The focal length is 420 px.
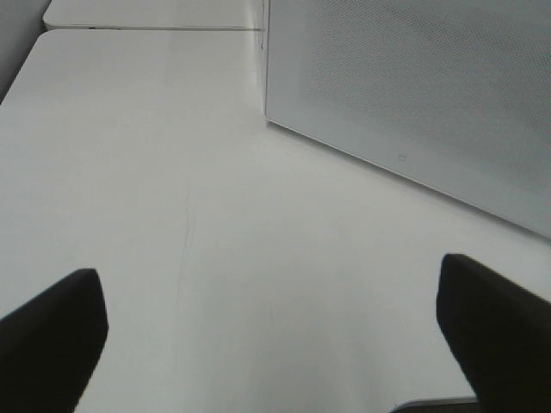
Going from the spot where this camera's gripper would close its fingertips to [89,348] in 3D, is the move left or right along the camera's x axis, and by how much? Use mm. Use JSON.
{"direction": "left", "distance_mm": 47}

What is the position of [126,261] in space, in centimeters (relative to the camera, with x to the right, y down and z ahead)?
(-14.4, 7.2, 41.6)

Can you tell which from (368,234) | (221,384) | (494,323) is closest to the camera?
(494,323)

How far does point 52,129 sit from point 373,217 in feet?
1.336

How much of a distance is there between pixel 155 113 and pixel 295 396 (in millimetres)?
390

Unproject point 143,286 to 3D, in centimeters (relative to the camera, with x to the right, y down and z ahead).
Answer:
(-12.2, 9.3, 40.0)

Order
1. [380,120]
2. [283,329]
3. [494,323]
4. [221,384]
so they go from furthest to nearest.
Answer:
1. [380,120]
2. [283,329]
3. [221,384]
4. [494,323]

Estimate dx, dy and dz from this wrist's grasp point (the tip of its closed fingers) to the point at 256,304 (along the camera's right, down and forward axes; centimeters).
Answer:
(-1.6, 7.6, 27.1)

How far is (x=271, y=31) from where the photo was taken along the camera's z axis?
1.497 feet

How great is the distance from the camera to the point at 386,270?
0.420 metres

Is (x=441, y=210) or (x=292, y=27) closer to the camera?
(x=292, y=27)

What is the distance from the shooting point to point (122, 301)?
15.33 inches

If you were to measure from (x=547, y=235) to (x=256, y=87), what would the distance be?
399mm

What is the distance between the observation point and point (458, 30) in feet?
1.014

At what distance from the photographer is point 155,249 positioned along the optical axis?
42.6 centimetres

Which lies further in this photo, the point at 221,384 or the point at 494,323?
the point at 221,384

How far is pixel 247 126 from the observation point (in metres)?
0.554

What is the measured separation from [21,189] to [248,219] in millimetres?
253

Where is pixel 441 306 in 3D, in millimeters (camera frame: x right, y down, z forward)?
(47, 34, 121)

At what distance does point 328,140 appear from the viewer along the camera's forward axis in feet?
1.599

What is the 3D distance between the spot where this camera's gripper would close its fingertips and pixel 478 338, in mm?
52

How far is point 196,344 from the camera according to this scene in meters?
0.365

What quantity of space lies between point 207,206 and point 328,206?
0.440 ft

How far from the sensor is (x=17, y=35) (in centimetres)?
65.2

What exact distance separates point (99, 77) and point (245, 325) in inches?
16.99

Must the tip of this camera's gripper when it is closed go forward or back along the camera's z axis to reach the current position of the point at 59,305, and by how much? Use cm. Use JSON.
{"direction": "back", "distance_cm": 2.3}

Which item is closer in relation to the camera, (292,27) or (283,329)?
(283,329)
